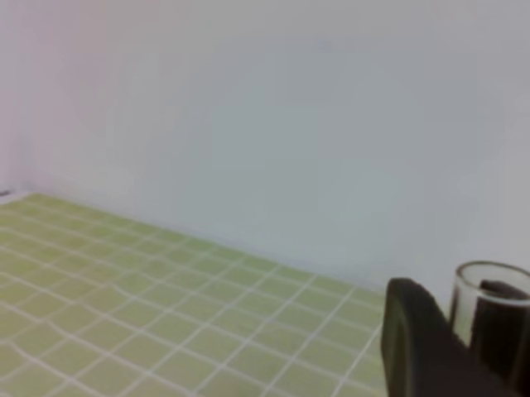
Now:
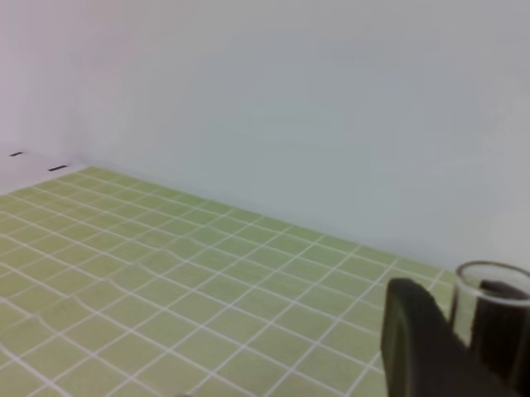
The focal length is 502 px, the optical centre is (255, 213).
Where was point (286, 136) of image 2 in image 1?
[238, 163]
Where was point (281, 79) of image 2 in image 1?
[232, 107]
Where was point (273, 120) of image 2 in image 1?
[225, 147]
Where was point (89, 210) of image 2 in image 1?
[31, 242]
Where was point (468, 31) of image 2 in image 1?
[415, 63]
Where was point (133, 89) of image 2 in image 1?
[80, 114]
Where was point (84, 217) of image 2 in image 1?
[25, 250]
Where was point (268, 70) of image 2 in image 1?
[219, 97]
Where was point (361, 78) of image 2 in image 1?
[312, 107]
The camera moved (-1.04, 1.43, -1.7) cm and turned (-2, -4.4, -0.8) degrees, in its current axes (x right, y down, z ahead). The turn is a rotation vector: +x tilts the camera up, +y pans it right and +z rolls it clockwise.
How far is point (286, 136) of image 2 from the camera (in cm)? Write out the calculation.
Same point in image 1: (238, 163)
Lens distortion: small
Corrected for the turn = (238, 163) rotated by (2, 4.4, 0.8) degrees = (277, 145)
Disparity in x = 277 - 286 = -9 px, too small to triangulate
Depth ≈ 61.9 cm
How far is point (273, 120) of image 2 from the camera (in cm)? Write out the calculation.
Same point in image 1: (225, 147)
Lens distortion: small
Corrected for the turn = (225, 147) rotated by (2, 4.4, 0.8) degrees = (265, 129)
Disparity in y = 129 - 120 = 9 px, too small to triangulate
Depth ≈ 62.3 cm
